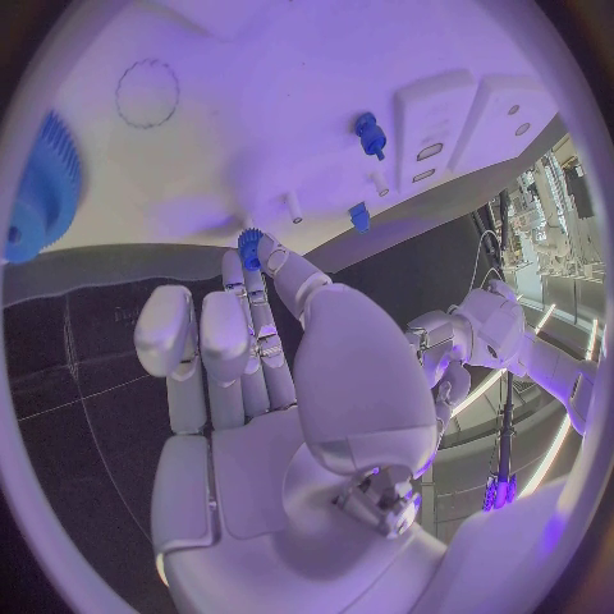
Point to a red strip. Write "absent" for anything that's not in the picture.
absent

